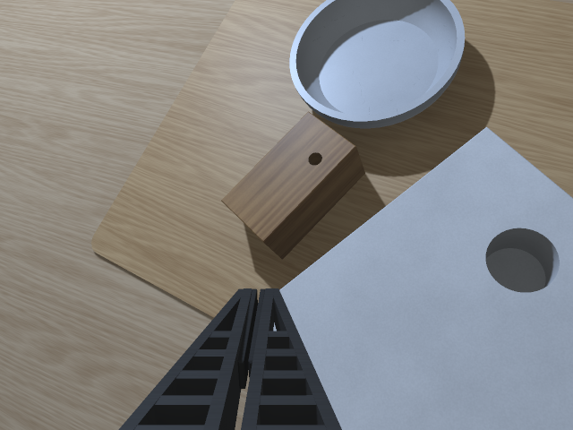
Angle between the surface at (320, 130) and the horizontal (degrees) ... 0
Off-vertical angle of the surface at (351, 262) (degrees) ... 90
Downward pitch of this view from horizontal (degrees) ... 62
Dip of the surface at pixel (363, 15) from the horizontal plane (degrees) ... 44
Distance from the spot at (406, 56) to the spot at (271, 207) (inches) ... 5.1
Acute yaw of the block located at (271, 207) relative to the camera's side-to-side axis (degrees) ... 43
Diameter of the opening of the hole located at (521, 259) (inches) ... 1.1
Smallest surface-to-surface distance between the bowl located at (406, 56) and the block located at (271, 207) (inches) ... 0.2
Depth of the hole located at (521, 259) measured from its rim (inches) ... 1.1
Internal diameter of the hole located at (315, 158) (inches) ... 0.3
